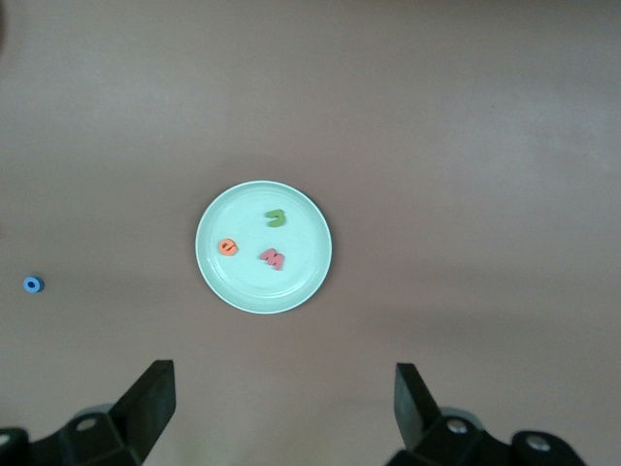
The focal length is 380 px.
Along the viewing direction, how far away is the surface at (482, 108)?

0.534 metres

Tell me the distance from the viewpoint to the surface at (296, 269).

0.573 metres

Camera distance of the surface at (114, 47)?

0.523 metres

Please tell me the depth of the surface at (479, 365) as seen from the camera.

0.604 metres

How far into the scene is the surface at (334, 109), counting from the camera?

0.536 metres

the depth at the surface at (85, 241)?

0.574 metres

